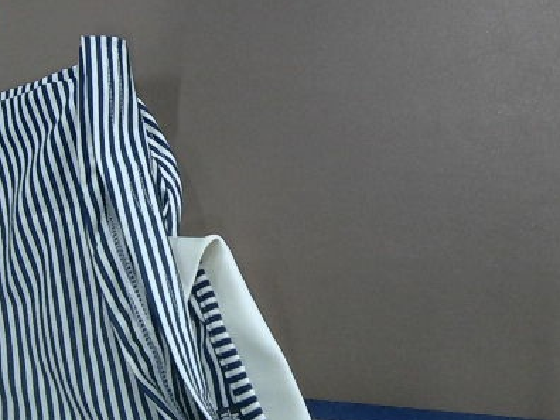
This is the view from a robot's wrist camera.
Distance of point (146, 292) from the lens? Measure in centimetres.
33.3cm

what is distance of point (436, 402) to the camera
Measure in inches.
13.0in

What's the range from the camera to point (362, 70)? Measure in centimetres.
37.5cm

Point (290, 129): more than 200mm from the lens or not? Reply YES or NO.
YES

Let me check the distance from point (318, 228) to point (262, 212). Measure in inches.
1.3in

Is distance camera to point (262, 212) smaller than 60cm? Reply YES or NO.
YES

